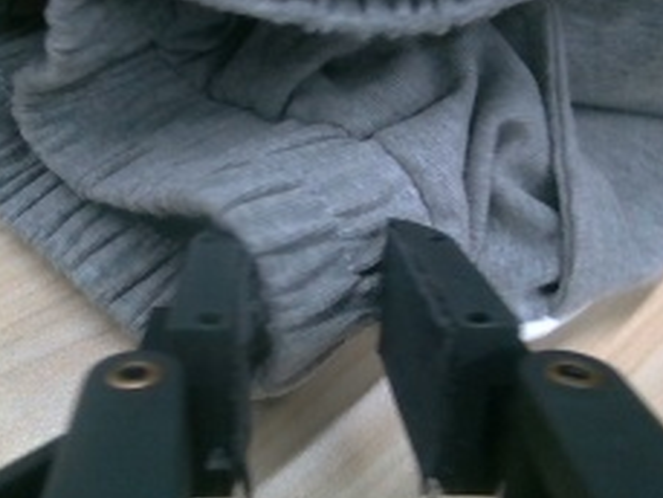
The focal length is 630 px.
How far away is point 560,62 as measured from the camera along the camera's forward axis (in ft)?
0.465

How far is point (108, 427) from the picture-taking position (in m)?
0.060

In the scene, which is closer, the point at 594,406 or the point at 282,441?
the point at 594,406

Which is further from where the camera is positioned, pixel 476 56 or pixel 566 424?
pixel 476 56

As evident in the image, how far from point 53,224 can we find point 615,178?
0.408 ft

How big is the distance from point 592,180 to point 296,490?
0.294ft

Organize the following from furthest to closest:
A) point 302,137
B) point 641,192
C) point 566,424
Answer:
1. point 641,192
2. point 302,137
3. point 566,424

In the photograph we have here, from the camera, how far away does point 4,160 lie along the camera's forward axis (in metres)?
0.117

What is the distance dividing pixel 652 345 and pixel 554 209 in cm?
4.0

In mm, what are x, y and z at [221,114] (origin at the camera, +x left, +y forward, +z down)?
(21, 116, -25)

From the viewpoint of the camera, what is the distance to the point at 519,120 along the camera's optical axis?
5.22 inches

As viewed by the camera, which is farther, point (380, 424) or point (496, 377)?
point (380, 424)

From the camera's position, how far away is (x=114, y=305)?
109mm

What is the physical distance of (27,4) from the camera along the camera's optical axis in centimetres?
10.4

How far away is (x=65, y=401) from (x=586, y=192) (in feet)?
0.374

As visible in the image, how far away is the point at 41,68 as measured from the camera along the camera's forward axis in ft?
0.343

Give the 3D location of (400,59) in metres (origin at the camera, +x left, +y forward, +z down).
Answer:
(-0.013, 0.122, -0.037)

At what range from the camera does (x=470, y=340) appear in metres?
0.075

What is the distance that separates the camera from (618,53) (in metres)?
0.149

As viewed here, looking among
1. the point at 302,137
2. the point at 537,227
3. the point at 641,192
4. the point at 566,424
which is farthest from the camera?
the point at 641,192

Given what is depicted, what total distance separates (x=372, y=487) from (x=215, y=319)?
0.063 meters

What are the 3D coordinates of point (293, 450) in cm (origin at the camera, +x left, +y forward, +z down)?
(0.8, 12.3, 3.9)
